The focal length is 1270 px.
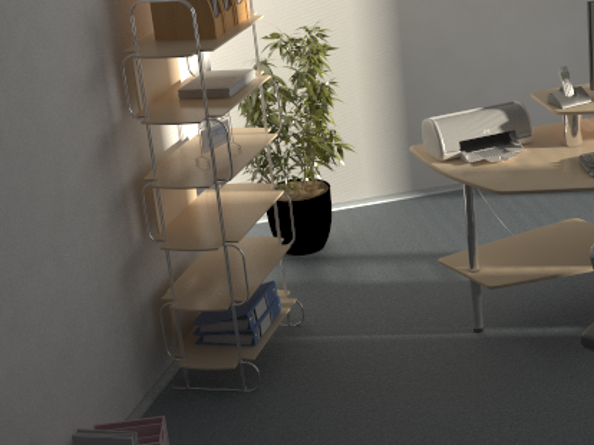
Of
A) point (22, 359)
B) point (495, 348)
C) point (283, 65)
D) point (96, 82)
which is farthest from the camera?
point (283, 65)

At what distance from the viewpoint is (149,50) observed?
4.69 meters

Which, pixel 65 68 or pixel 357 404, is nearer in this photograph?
pixel 65 68

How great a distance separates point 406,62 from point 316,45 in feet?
2.44

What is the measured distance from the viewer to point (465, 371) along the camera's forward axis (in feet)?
16.5

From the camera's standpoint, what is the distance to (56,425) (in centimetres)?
446

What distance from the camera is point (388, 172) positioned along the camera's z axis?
6.87 m

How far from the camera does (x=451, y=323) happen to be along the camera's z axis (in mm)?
5431

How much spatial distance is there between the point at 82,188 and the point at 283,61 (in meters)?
1.95

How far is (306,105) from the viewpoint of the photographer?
6.14 m

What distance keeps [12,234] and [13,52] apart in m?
0.58

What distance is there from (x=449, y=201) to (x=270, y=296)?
1.78m

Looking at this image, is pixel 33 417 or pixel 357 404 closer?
pixel 33 417

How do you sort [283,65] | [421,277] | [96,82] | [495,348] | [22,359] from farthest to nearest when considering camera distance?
[283,65]
[421,277]
[495,348]
[96,82]
[22,359]

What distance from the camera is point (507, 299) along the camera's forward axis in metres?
5.59

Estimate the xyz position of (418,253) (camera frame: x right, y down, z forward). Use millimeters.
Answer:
(590, 151, 6185)

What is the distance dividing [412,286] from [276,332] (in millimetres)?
697

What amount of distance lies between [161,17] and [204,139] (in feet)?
1.65

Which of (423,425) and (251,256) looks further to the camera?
(251,256)

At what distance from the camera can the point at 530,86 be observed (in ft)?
22.4

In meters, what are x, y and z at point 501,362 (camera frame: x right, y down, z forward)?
(0.82, 0.56, 5.06)

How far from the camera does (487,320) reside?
213 inches

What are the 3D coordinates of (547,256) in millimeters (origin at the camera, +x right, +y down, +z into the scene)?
(1049, 144, 5278)
